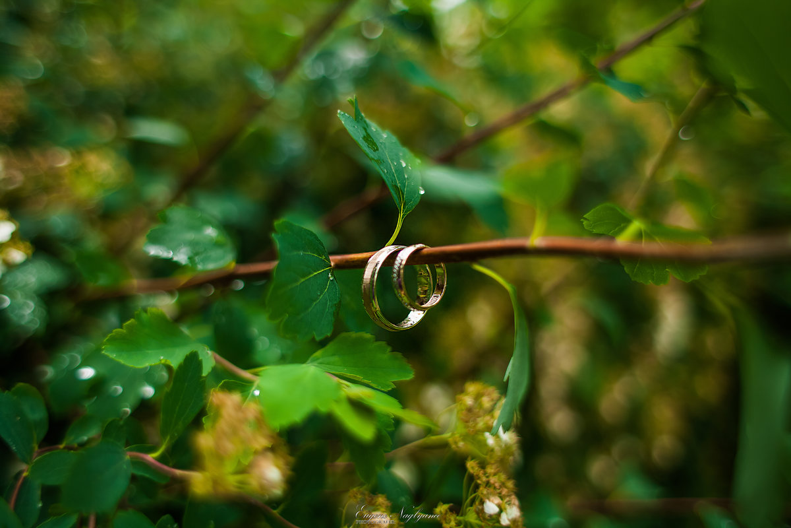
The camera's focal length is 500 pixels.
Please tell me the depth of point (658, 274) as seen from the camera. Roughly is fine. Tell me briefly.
Point (658, 274) has a depth from the camera of 138 mm.
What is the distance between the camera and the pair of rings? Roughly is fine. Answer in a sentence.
The camera is separated from the pair of rings by 125 mm.
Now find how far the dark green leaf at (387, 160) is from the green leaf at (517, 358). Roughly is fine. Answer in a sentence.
The straight-line distance between the green leaf at (517, 358) and the dark green leaf at (387, 160) is 66 mm.
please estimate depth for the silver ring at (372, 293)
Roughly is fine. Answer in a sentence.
Relative to the camera, the silver ring at (372, 293) sits at a depth of 124 mm.
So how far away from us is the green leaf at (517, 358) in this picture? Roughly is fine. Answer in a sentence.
The green leaf at (517, 358) is at a depth of 139 mm.
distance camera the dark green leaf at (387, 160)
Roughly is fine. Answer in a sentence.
The estimated depth of the dark green leaf at (387, 160) from the camera is 140 mm.
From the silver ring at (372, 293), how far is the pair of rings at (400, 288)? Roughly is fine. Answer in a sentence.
The distance separating the silver ring at (372, 293) and the pair of rings at (400, 288) is roughly 7 mm.
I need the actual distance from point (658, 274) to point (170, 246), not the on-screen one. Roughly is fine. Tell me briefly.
distance from point (658, 274) to point (170, 246) is roughly 148 mm
